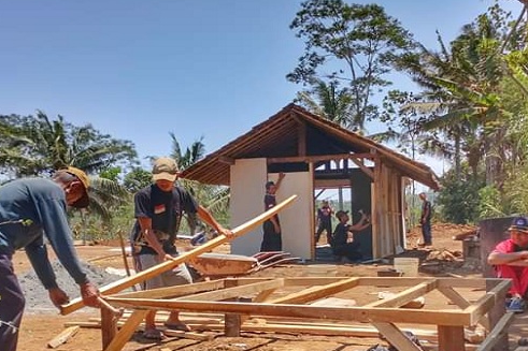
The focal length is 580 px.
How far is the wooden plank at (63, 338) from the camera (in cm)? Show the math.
Endpoints: (49, 348), (78, 325)
True size ≈ 34.5 cm
Apparent size = √((78 - 49)² + (348 - 325)²) = 37 px
Distance = focal length × true size / apparent size = 580 × 34.5 / 37 = 540.8 cm
